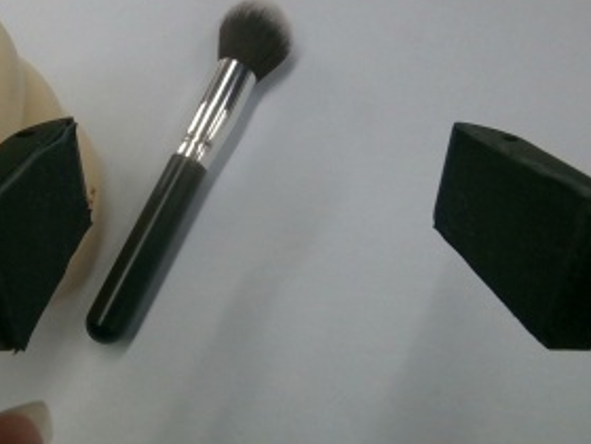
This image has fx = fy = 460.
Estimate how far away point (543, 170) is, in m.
0.08
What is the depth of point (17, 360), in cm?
18.3
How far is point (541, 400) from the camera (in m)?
0.16
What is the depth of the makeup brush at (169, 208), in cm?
19.7
